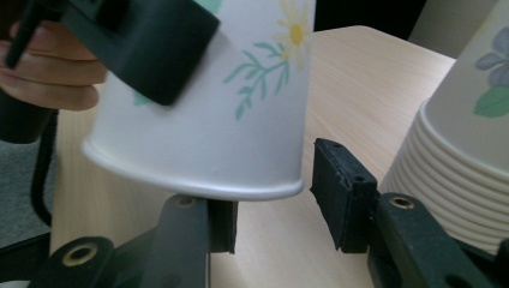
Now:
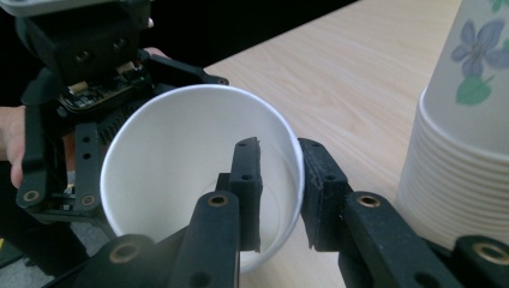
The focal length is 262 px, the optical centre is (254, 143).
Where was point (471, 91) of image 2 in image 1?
[494, 102]
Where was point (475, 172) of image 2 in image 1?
[478, 190]
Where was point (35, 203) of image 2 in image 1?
moved
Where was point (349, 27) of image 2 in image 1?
[325, 50]
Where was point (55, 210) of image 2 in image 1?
moved
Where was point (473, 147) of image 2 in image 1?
[482, 162]
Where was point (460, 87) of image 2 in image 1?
[482, 97]
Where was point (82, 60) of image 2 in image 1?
out of view
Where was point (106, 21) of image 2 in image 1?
out of view
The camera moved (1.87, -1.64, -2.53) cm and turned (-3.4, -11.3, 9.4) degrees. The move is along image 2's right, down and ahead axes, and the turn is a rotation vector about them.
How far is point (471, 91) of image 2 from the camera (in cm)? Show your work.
Match in image 1: (494, 102)
Lens distortion: small
Corrected for the turn = (494, 102) rotated by (3.4, 11.3, -9.4) degrees = (603, 19)
Disparity in x = 603 − 471 = 132 px
Pixels from centre = 603 − 254 = 349 px
Depth = (focal length × move right − pixels from centre × move ahead) / disparity = (262 × 1.87 − 349 × (-2.53)) / 132 = (489.94 − (-882.97)) / 132 = 1372.91 / 132 = 10.4 cm
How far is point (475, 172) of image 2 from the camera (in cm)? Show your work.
Match in image 1: (478, 190)
Lens distortion: small
Corrected for the turn = (478, 190) rotated by (3.4, 11.3, -9.4) degrees = (590, 133)
Disparity in x = 590 − 475 = 115 px
Pixels from centre = 590 − 254 = 336 px
Depth = (focal length × move right − pixels from centre × move ahead) / disparity = (262 × 1.87 − 336 × (-2.53)) / 115 = (489.94 − (-850.08)) / 115 = 1340.02 / 115 = 11.7 cm
